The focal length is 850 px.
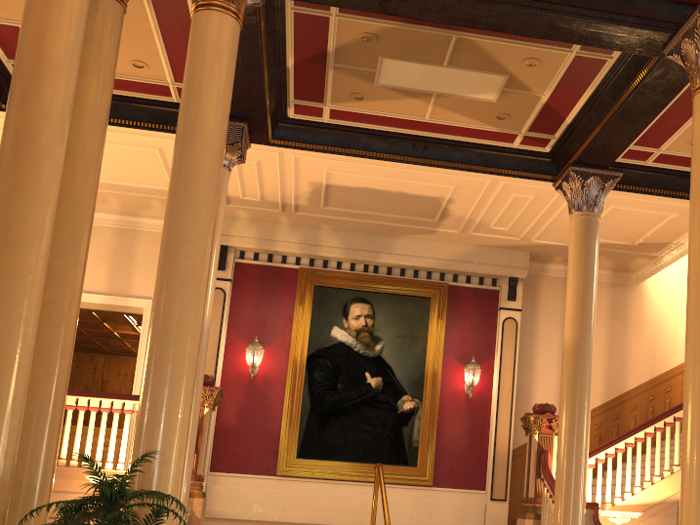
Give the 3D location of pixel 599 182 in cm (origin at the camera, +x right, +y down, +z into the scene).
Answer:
(288, -92, 974)

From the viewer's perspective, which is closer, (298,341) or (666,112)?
(666,112)

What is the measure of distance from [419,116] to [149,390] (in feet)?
16.8

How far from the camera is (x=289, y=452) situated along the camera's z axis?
1355 cm

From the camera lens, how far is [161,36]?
8.75 m

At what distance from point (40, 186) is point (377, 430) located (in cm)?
935

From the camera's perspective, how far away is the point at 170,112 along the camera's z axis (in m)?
10.2

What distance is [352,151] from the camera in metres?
10.2

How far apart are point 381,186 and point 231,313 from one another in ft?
11.8

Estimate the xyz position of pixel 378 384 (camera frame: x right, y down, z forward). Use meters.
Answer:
(0.50, 2.03, 13.97)

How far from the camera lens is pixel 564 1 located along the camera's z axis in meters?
7.02

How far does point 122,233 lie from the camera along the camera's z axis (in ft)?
48.1

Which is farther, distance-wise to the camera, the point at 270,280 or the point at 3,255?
the point at 270,280

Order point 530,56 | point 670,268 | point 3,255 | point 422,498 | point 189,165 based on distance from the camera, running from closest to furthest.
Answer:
point 3,255 → point 189,165 → point 530,56 → point 422,498 → point 670,268

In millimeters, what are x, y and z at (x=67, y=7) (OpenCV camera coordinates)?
(-1695, -1511, 5583)

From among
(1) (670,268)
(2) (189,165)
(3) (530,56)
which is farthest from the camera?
(1) (670,268)

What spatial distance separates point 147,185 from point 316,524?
574 centimetres

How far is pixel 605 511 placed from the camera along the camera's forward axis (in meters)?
9.34

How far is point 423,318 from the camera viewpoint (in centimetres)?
1432

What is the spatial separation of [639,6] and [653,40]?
0.32 meters

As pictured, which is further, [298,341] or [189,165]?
[298,341]

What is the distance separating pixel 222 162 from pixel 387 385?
8.24 metres

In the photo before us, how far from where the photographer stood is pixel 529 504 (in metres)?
10.0
